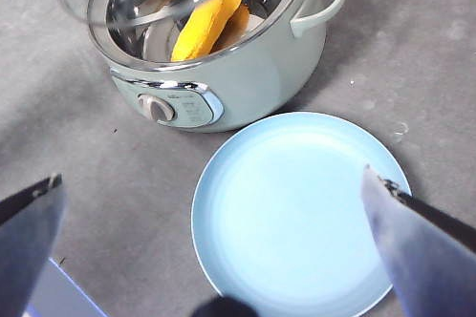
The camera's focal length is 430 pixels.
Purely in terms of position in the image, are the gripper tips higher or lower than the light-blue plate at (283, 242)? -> higher
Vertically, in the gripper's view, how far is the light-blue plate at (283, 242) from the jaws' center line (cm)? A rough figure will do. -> down 19 cm
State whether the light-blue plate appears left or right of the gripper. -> right
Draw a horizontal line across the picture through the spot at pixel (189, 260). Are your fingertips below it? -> no
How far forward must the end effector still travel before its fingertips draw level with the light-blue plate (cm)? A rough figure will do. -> 21 cm
